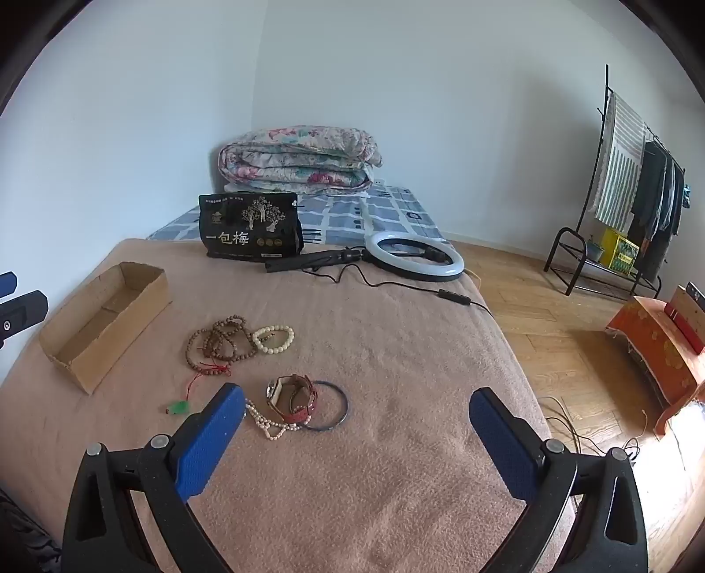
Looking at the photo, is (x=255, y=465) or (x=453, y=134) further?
(x=453, y=134)

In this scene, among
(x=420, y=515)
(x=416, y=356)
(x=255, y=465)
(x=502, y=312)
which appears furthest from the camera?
(x=502, y=312)

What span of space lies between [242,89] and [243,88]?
0.021 m

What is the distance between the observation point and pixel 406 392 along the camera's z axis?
33.2 centimetres

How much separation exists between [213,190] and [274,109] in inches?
26.99

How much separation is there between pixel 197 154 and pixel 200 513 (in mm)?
1222

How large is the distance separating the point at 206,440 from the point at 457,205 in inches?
73.38

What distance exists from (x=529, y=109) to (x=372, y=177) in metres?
1.310

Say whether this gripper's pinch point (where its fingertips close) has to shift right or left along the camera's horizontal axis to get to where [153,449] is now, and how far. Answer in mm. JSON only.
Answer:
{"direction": "left", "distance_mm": 63}

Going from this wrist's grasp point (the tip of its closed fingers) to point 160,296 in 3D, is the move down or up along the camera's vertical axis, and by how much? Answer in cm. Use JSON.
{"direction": "up", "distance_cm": 5.4}

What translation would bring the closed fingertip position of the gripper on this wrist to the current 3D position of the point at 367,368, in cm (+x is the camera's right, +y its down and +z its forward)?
(1.6, 4.7, 23.0)

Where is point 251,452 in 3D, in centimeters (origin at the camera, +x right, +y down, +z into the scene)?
(-10.9, 15.4, 24.2)

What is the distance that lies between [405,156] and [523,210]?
94.8cm

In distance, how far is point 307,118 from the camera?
132.3 cm

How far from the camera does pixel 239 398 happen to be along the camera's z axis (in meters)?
0.101

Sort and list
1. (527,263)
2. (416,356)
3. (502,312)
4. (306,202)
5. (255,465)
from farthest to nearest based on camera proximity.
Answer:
(527,263) → (502,312) → (306,202) → (416,356) → (255,465)

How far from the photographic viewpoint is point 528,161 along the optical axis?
4.555 ft

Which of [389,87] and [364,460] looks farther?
[389,87]

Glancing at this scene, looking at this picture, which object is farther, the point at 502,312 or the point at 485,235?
the point at 485,235

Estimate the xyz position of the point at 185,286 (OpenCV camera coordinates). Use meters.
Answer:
(-0.339, -0.039, 0.465)

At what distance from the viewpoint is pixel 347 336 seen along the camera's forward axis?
0.407m

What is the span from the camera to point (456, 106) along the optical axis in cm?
124.2

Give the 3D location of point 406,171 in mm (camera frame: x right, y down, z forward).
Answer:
(317, -836, 1519)

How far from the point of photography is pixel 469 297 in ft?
1.721

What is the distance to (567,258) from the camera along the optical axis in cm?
168.7

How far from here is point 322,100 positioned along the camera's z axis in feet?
4.123

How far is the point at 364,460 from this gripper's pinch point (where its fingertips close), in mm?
176
